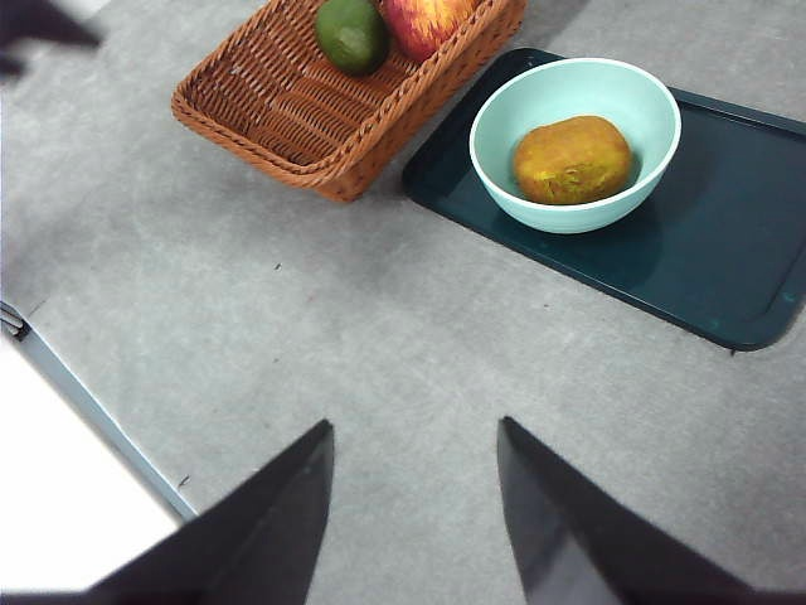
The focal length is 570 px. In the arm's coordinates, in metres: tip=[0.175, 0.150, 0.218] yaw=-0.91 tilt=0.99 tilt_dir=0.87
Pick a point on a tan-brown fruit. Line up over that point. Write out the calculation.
Tan-brown fruit: at (573, 159)
Where the gripper would land: (528, 575)
Error right in the picture ≈ 0.056 m
Error up in the picture ≈ 0.216 m
Picture right, in the arm's axes = (cos(yaw), sin(yaw)) = (cos(-0.91), sin(-0.91)) = (0.614, -0.790)
Picture up, in the arm's axes = (-sin(yaw), cos(yaw)) = (0.790, 0.614)
Move = error right × picture right + error up × picture up = 0.056 × (0.614, -0.790) + 0.216 × (0.790, 0.614) = (0.205, 0.088) m
Target = tip + move = (0.175, 0.150) + (0.205, 0.088) = (0.380, 0.238) m
Length of the move = √(0.205² + 0.088²) = 0.223 m
Lined up before moving (within 0.02 m)? 0.223 ≥ 0.02, so no
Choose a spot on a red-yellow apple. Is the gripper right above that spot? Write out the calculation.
Red-yellow apple: at (422, 19)
Where the gripper would land: (528, 575)
Error right in the picture ≈ -0.031 m
Error up in the picture ≈ 0.362 m
Picture right, in the arm's axes = (cos(yaw), sin(yaw)) = (cos(-0.91), sin(-0.91)) = (0.614, -0.790)
Picture up, in the arm's axes = (-sin(yaw), cos(yaw)) = (0.790, 0.614)
Move = error right × picture right + error up × picture up = -0.031 × (0.614, -0.790) + 0.362 × (0.790, 0.614) = (0.267, 0.247) m
Target = tip + move = (0.175, 0.150) + (0.267, 0.247) = (0.442, 0.397) m
Length of the move = √(0.267² + 0.247²) = 0.364 m
Lined up (within 0.02 m)? 0.364 ≥ 0.02, so no
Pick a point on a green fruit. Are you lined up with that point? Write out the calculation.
Green fruit: at (350, 33)
Where the gripper would land: (528, 575)
Error right in the picture ≈ -0.091 m
Error up in the picture ≈ 0.381 m
Picture right, in the arm's axes = (cos(yaw), sin(yaw)) = (cos(-0.91), sin(-0.91)) = (0.614, -0.790)
Picture up, in the arm's axes = (-sin(yaw), cos(yaw)) = (0.790, 0.614)
Move = error right × picture right + error up × picture up = -0.091 × (0.614, -0.790) + 0.381 × (0.790, 0.614) = (0.245, 0.306) m
Target = tip + move = (0.175, 0.150) + (0.245, 0.306) = (0.420, 0.456) m
Length of the move = √(0.245² + 0.306²) = 0.392 m
Lined up (within 0.02 m)? 0.392 ≥ 0.02, so no
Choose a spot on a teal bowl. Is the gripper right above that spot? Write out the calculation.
Teal bowl: at (554, 88)
Where the gripper would land: (528, 575)
Error right in the picture ≈ 0.053 m
Error up in the picture ≈ 0.282 m
Picture right, in the arm's axes = (cos(yaw), sin(yaw)) = (cos(-0.91), sin(-0.91)) = (0.614, -0.790)
Picture up, in the arm's axes = (-sin(yaw), cos(yaw)) = (0.790, 0.614)
Move = error right × picture right + error up × picture up = 0.053 × (0.614, -0.790) + 0.282 × (0.790, 0.614) = (0.255, 0.131) m
Target = tip + move = (0.175, 0.150) + (0.255, 0.131) = (0.430, 0.281) m
Length of the move = √(0.255² + 0.131²) = 0.287 m
Lined up (within 0.02 m)? 0.287 ≥ 0.02, so no
